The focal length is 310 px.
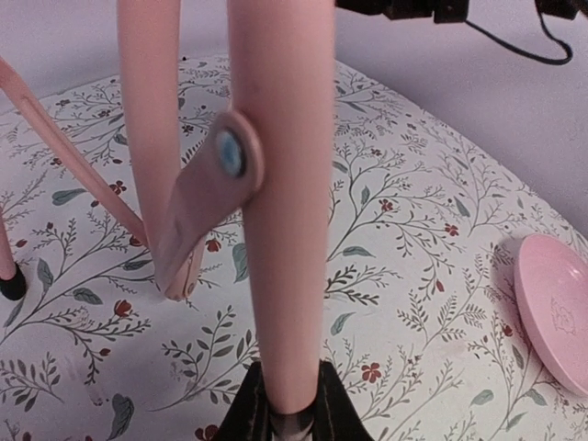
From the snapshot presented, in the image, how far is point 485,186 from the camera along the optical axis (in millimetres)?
370

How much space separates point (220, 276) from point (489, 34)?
0.55m

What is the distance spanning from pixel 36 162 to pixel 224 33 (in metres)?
0.40

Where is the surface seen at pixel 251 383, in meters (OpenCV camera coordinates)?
(-0.010, 0.044, 0.073)

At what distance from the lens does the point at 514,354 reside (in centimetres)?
20.0

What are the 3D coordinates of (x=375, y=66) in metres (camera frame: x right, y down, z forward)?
(0.171, -0.305, 0.573)

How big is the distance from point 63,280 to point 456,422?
27.8cm

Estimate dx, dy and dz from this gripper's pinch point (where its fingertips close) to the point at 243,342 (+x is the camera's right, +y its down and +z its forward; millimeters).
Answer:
(-29, 23, 81)

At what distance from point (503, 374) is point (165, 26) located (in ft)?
0.96

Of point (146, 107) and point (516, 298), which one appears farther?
point (516, 298)

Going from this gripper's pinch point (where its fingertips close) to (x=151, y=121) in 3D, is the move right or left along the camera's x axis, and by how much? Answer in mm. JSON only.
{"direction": "left", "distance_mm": 47}

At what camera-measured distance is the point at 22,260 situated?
16.6 cm

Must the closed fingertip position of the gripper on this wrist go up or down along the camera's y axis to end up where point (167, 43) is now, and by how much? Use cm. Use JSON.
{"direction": "up", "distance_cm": 10.4}

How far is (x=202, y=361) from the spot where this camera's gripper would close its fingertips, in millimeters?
90

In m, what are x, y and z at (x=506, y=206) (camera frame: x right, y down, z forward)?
(0.289, -0.014, 0.353)

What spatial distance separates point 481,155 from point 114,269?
1.684 ft

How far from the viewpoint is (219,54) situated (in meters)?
0.47

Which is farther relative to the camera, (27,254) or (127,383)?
(27,254)

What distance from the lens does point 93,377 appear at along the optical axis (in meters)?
0.14

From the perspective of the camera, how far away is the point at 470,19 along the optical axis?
40.2 cm

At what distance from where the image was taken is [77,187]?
0.22 metres

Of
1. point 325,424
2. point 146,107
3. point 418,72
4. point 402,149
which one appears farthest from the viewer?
point 418,72

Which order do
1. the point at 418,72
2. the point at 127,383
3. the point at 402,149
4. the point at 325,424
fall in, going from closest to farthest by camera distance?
the point at 325,424 → the point at 127,383 → the point at 402,149 → the point at 418,72

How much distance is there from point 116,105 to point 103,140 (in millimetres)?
74

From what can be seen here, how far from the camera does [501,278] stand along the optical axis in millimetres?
257

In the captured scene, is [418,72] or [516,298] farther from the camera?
[418,72]

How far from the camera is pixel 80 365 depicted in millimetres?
138
